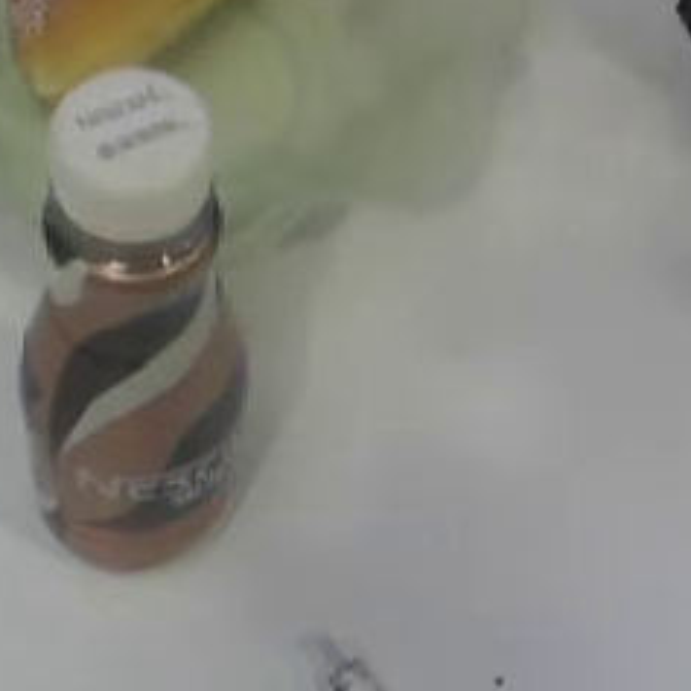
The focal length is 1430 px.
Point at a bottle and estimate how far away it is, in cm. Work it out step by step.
Pixel: (138, 380)
Endpoints: (33, 320), (231, 320)
Span in pixels = 231 - 33 = 198 px
Real span ≈ 4.5 cm
Distance from the camera = focal length * real span / span in pixels = 1430 * 4.5 / 198 = 32.5 cm
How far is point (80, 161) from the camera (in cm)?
27.0
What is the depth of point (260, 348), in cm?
44.4
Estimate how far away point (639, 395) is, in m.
0.438
